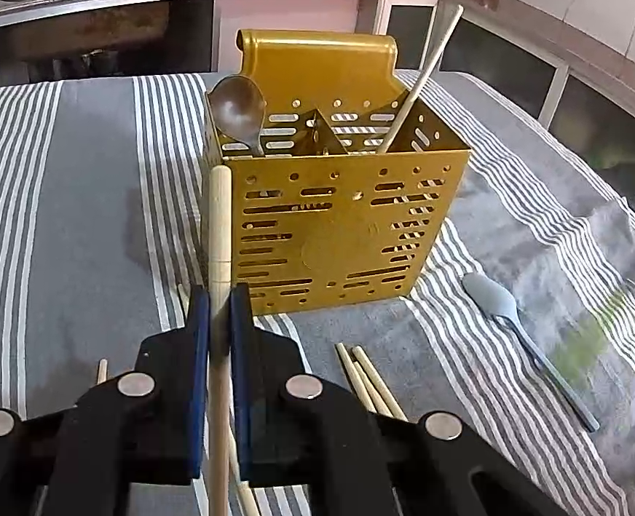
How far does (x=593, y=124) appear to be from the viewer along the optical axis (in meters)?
1.20

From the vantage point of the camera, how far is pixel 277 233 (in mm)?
249

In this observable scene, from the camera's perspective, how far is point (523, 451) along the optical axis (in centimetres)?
26.0

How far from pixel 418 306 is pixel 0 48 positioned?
101.9 centimetres

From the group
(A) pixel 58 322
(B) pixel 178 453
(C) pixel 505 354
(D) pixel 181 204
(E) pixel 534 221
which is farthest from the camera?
(E) pixel 534 221

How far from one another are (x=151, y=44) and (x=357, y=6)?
0.68 meters

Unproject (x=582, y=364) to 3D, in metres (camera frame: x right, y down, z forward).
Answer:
(0.220, 0.093, 0.315)

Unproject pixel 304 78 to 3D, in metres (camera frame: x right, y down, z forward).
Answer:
(-0.006, -0.110, 0.263)

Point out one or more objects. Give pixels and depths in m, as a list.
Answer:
- pale wooden chopstick (220,228): 0.116 m
- metal spoon (237,108): 0.249 m
- yellow utensil caddy (335,228): 0.261 m
- grey spoon (521,334): 0.326 m

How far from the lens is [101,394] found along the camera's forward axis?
0.07m

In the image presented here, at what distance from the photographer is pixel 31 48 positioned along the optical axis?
79.7 centimetres

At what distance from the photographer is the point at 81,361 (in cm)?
24.1

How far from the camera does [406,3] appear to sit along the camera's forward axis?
1330 millimetres

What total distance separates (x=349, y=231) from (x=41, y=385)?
0.20 meters

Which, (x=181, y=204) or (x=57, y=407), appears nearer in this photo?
(x=57, y=407)

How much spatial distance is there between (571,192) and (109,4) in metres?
0.93

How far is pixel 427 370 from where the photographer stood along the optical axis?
0.29m

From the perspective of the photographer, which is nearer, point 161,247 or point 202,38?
point 161,247
